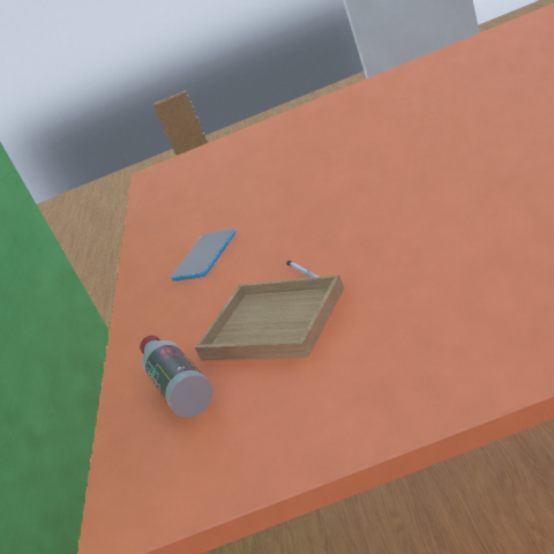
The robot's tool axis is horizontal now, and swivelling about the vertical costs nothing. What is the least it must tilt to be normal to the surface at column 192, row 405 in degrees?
0°
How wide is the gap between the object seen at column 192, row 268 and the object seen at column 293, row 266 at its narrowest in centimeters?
15 centimeters
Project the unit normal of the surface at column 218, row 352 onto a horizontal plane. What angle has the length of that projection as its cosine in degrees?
2°
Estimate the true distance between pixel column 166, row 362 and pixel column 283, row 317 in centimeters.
17 centimeters
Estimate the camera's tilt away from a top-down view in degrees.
63°
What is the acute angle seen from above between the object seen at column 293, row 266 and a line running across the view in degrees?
61°
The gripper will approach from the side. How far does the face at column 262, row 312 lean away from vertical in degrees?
90°
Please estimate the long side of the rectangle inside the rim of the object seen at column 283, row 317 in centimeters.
15 centimeters
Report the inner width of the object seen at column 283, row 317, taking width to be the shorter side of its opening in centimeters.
13 centimeters
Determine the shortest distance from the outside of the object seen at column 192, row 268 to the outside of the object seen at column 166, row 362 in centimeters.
20 centimeters
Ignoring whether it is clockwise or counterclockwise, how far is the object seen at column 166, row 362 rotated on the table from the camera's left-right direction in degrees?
61°
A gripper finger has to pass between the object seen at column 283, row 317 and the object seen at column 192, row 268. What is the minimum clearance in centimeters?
13 centimeters
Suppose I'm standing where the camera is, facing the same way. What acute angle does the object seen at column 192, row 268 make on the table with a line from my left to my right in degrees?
70°
